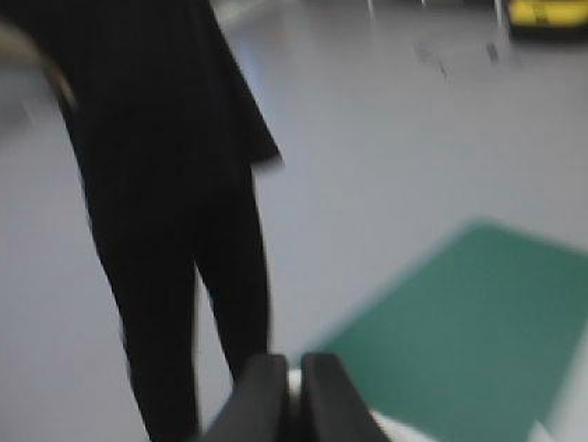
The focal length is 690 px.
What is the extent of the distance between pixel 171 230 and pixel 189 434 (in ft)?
1.86

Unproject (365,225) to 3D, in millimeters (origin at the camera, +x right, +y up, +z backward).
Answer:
(284, -20, -2752)

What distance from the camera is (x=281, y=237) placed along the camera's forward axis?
9.381ft

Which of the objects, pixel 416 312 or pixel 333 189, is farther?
pixel 333 189

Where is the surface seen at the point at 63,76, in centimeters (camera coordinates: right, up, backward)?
(-40.9, 25.7, -123.1)

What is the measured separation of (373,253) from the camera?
2.56 metres

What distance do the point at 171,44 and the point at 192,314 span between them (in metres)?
0.60

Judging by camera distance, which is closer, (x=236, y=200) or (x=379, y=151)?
(x=236, y=200)

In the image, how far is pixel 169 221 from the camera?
136.1 centimetres

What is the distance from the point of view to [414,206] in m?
2.78

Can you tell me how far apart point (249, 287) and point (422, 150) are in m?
1.81

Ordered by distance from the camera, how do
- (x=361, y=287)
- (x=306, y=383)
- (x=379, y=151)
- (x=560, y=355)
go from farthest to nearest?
(x=379, y=151) > (x=361, y=287) > (x=560, y=355) > (x=306, y=383)

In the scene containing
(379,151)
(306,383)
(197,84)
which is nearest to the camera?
(306,383)

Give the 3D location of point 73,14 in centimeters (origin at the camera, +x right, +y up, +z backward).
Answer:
(-37.3, 34.9, -117.2)

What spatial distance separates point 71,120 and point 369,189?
1880 millimetres

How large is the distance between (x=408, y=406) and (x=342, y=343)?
0.16 meters

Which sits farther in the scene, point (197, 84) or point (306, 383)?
point (197, 84)

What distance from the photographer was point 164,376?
1.54m

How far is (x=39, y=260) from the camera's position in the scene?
3.35 meters

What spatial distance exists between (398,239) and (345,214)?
1.133ft

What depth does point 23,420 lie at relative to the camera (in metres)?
2.33

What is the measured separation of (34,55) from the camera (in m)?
1.22

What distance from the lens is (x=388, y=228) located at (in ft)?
8.81
